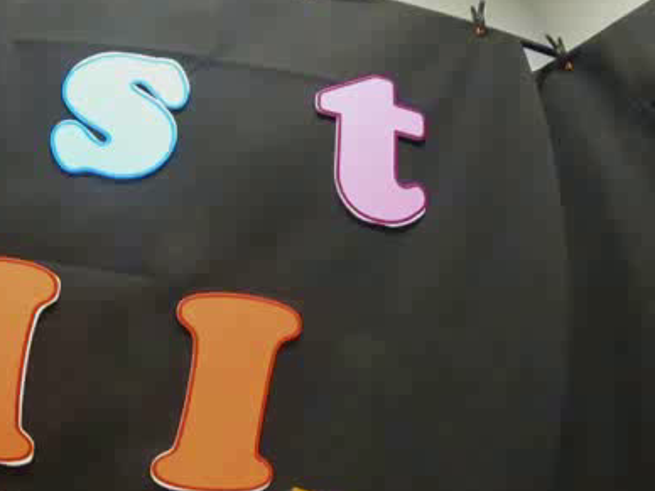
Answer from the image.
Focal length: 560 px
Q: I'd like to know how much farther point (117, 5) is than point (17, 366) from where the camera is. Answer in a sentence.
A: Point (117, 5) is farther from the camera than point (17, 366) by 8.0 inches.
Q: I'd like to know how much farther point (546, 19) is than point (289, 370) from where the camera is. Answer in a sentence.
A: Point (546, 19) is farther from the camera than point (289, 370) by 63.2 inches.
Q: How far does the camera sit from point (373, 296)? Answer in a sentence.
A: Relative to the camera, point (373, 296) sits at a depth of 30.3 inches.
